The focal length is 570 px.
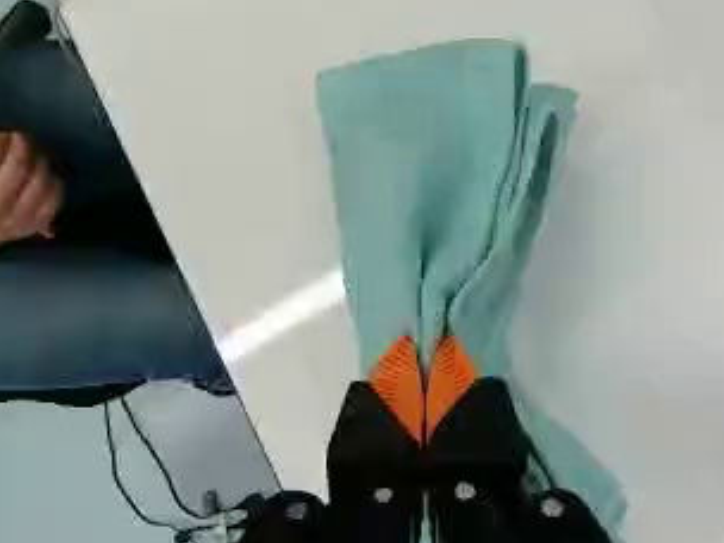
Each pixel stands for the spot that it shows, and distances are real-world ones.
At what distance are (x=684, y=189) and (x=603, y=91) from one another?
0.064m

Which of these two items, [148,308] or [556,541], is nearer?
[556,541]

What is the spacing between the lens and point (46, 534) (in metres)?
1.640

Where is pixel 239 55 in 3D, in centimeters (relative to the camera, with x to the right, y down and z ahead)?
(-7.7, -13.8, 37.2)

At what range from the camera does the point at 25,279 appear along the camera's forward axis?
676mm

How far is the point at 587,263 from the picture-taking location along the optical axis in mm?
283

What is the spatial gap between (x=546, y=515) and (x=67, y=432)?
67.83 inches

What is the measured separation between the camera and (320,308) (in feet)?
1.151

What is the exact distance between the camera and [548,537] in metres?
0.116

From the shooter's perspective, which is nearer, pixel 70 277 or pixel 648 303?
pixel 648 303

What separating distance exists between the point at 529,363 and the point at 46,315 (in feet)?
1.846

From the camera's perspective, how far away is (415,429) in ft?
0.470

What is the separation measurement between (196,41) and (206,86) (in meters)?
0.032

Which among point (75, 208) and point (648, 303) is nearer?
point (648, 303)

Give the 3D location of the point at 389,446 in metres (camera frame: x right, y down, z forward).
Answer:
(0.007, 0.041, 0.135)

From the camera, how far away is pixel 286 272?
360 millimetres

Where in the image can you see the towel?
(434, 170)

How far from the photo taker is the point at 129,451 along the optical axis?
1507mm
